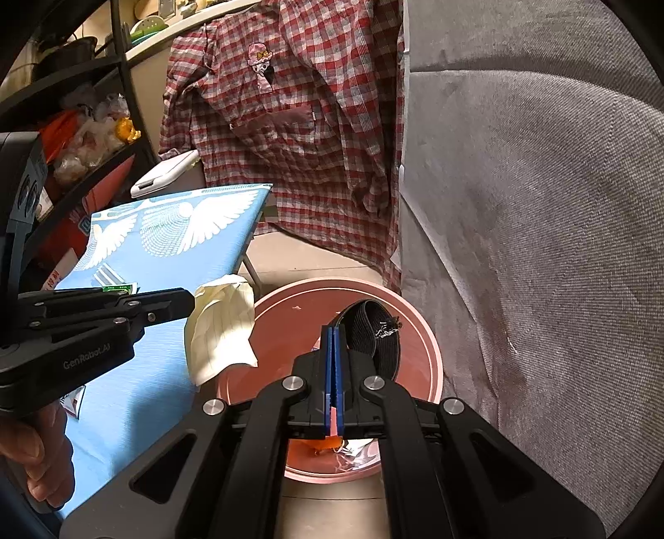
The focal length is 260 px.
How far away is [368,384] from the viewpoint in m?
0.08

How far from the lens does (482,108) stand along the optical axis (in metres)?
0.13

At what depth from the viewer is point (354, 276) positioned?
0.71 m

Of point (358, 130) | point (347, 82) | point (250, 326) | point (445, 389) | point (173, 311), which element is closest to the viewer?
point (173, 311)

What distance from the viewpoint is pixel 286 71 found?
44.6cm

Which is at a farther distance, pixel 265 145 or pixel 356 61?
pixel 265 145

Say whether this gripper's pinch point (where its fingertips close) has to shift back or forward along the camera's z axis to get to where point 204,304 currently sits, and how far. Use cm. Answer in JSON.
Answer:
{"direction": "forward", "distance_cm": 3.8}

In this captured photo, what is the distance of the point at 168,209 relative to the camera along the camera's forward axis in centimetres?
43.6

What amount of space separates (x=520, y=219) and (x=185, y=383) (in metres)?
0.29

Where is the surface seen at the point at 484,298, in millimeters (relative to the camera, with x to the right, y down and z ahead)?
(114, 20, 166)

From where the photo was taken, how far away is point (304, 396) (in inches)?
2.98

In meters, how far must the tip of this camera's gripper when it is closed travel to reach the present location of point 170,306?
0.10

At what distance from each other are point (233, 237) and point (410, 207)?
25.3 centimetres

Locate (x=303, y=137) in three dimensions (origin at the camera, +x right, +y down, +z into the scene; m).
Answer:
(-0.067, -0.319, 0.542)

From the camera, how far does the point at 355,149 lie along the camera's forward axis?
431 mm

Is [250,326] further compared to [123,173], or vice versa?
[123,173]

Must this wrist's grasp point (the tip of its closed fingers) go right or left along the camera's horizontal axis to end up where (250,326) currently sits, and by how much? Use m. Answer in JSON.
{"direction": "left", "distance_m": 0.065}

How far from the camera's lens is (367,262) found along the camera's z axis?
722mm

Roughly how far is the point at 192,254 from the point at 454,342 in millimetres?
357

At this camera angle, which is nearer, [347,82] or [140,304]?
[140,304]

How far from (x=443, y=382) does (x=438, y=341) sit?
0.155 feet

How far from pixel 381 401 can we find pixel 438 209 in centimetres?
23.0

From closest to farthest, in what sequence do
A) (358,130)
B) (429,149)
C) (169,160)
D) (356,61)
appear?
1. (429,149)
2. (356,61)
3. (358,130)
4. (169,160)

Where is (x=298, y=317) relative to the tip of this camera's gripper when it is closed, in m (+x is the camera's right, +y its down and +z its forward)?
(-0.049, 0.029, 0.229)

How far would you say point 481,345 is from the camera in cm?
16.9

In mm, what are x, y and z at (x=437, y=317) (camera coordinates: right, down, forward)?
(117, 51, 263)

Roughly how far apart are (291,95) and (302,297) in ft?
1.57
